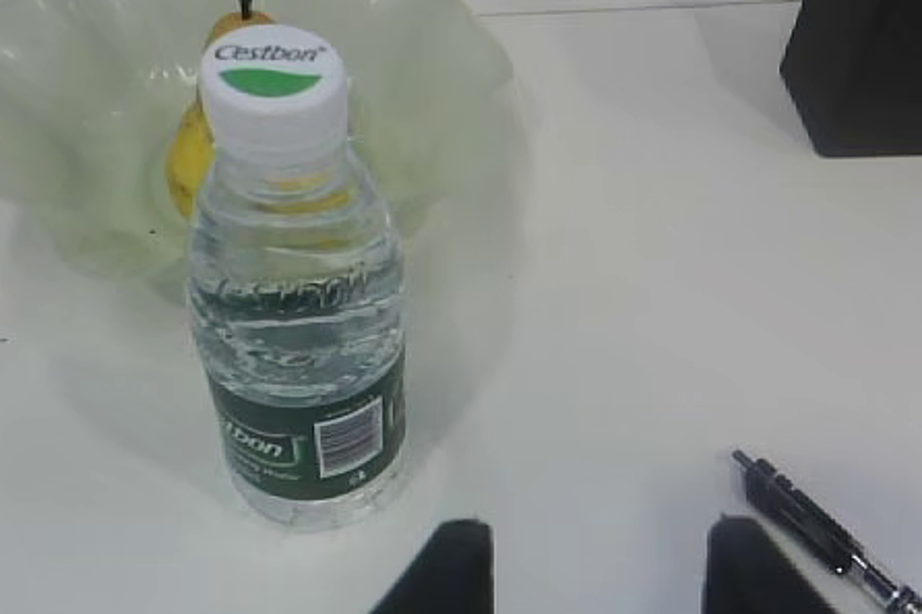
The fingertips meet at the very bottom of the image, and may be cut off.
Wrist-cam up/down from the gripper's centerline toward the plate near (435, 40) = up
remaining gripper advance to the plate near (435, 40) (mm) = 374
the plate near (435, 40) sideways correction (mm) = 70 left
